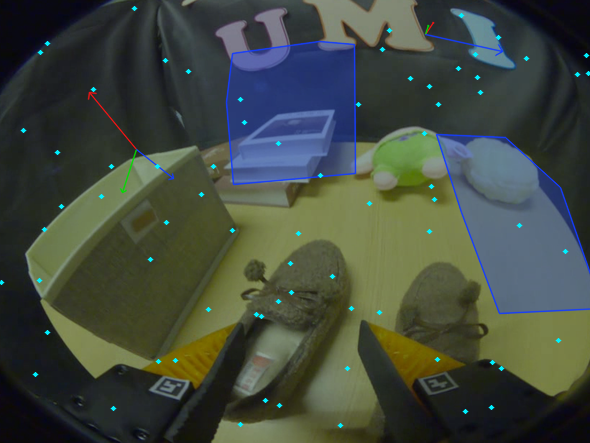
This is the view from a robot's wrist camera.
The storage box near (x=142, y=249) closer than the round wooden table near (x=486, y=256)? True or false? true
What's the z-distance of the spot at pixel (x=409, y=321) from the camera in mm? 169 mm
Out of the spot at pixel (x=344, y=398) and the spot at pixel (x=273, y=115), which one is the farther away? the spot at pixel (x=273, y=115)
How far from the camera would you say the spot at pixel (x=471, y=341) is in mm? 129 mm
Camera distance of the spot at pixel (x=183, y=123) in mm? 933 mm
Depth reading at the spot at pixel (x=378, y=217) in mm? 368 mm
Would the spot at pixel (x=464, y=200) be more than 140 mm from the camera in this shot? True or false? true
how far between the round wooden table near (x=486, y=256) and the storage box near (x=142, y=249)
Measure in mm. 449 mm
